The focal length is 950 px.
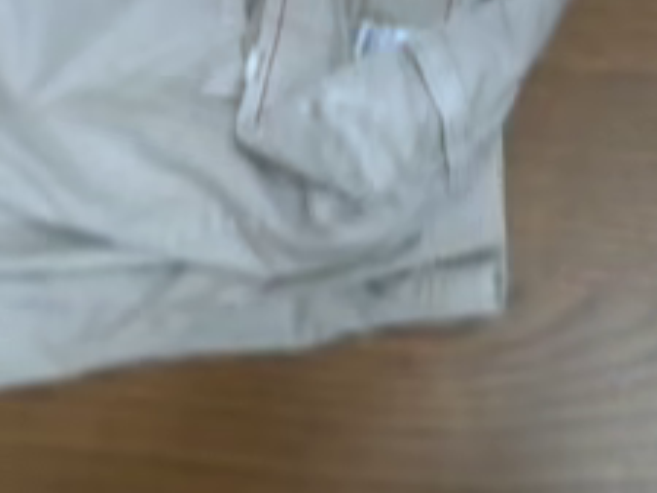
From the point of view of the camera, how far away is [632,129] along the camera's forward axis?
0.371m

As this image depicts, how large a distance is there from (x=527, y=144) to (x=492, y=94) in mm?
66

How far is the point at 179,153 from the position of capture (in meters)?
0.345

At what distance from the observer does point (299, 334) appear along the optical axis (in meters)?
0.365

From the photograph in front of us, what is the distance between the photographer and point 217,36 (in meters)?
0.369

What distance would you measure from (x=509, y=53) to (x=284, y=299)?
122 millimetres

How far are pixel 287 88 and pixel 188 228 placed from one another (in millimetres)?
64

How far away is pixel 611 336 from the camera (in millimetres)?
356

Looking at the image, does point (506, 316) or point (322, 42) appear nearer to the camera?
point (322, 42)

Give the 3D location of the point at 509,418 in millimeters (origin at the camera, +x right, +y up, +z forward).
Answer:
(69, -66, 356)

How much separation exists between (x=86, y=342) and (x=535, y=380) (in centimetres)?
16.8

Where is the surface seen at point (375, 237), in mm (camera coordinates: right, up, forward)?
(16, 3, 314)

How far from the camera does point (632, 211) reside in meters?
0.365

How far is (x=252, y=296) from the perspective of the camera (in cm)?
35.8

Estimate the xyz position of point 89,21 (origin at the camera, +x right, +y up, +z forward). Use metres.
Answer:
(-0.089, 0.085, 0.372)

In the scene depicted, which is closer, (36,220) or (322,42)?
(322,42)

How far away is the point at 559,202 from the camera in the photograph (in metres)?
0.369

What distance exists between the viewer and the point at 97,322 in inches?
14.03

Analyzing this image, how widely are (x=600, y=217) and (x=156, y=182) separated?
0.169 metres

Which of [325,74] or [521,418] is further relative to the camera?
[521,418]

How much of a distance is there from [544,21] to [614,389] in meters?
0.140
